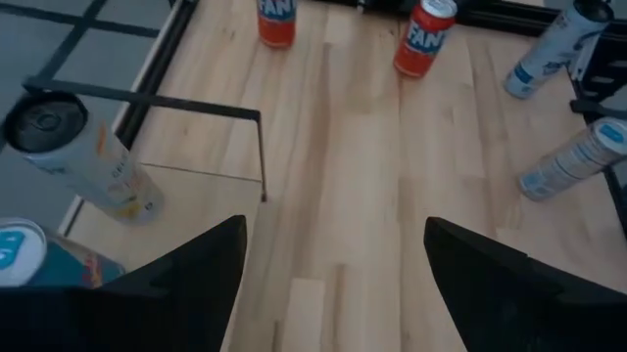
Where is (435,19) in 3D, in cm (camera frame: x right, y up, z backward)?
(17.4, 23.2, -45.7)

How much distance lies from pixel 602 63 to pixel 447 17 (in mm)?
468

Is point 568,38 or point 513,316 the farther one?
point 568,38

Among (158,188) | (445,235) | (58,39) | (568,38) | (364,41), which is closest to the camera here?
(445,235)

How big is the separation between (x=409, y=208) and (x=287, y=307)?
21.1 cm

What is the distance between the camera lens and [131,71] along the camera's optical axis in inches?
61.69

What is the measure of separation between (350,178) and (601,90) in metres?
0.699

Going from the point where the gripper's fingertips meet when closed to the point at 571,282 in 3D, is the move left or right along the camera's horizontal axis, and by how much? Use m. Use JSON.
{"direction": "right", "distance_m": 0.043}

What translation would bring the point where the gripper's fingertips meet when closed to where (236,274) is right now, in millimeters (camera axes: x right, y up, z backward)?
(-33, -8, 19)

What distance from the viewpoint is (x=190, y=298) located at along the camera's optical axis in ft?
0.204

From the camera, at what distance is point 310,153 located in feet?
1.550

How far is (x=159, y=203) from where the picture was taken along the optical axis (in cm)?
36.2

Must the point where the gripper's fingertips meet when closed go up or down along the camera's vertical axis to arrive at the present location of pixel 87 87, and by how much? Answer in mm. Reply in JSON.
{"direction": "up", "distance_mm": 97}

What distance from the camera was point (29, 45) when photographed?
1584mm

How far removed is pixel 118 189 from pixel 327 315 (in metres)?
0.261

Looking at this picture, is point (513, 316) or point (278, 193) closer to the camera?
point (513, 316)

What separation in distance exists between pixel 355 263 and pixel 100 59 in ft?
5.894

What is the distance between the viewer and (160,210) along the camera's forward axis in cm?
36.3

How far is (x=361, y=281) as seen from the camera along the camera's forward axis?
15.52 inches

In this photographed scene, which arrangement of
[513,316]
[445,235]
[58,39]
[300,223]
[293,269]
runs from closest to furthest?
[513,316] → [445,235] → [293,269] → [300,223] → [58,39]

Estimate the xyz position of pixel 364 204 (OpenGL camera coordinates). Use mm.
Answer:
(69, -36, -443)

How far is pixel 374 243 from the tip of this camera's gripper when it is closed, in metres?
0.323

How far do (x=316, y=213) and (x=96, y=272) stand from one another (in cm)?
25.1

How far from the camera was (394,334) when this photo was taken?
1.212ft

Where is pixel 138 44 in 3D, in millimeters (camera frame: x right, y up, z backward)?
(-933, 710, -1658)

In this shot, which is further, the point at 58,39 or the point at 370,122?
the point at 58,39

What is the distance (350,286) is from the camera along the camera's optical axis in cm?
39.0
